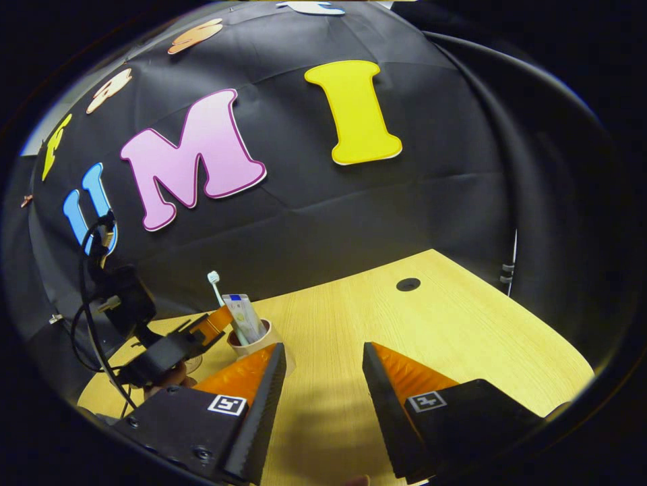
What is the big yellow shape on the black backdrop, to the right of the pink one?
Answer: It is a large letter I.
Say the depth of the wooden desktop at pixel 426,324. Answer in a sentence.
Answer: It's about 295 mm away.
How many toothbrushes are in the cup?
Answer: There is one toothbrush in the cup.
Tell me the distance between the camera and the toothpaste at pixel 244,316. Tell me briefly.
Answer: Roughly 264 mm.
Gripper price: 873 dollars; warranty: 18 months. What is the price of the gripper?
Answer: 873 dollars
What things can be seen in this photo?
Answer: There is a wooden table, a cup holding a toothbrush and a toothpaste tube, gripper jaws, and colorful letters on a black backdrop.
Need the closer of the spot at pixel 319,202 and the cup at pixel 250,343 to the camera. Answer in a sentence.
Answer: The cup at pixel 250,343 is the nearer one.
